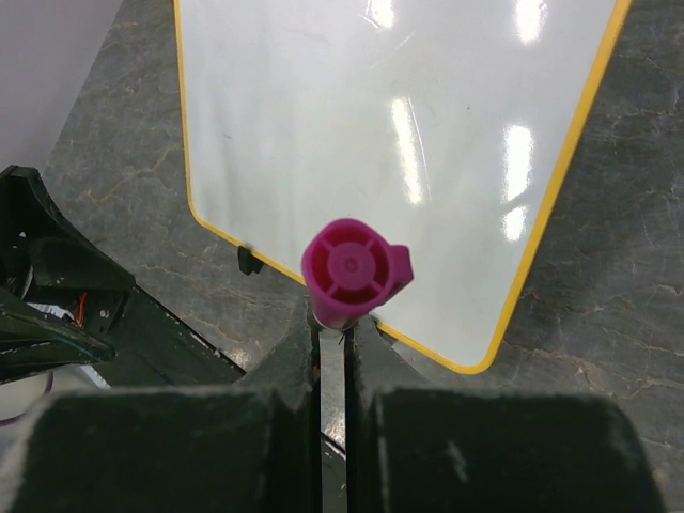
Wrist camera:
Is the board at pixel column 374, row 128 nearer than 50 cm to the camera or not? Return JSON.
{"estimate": true}
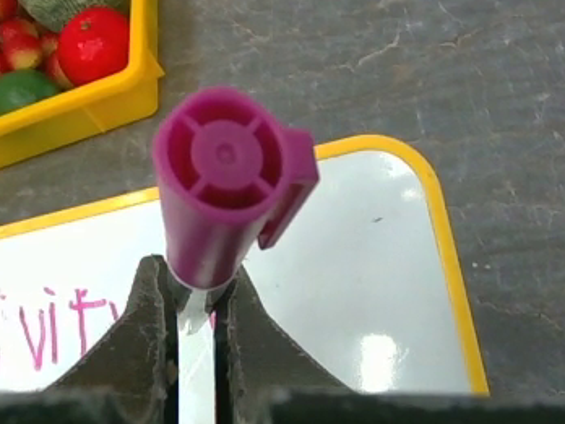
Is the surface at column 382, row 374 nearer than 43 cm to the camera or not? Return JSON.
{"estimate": true}
